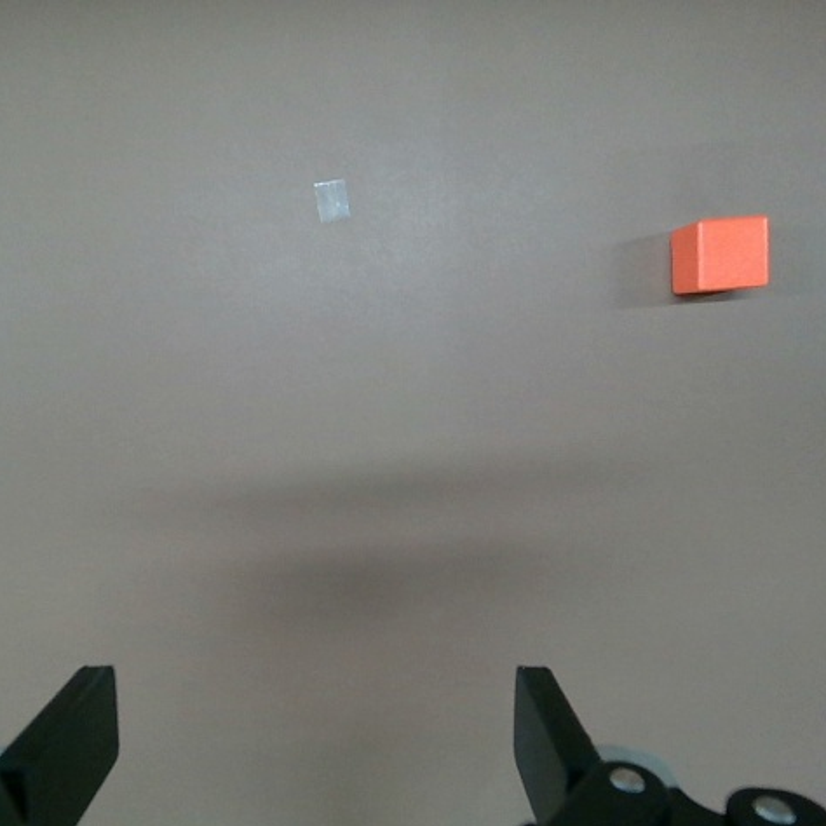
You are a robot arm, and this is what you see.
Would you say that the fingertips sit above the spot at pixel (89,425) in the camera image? No
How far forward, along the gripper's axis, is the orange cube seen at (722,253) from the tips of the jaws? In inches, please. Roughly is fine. About 13 inches
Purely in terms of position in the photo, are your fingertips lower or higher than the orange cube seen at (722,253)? Lower
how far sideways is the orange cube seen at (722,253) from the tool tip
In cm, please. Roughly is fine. 26 centimetres right
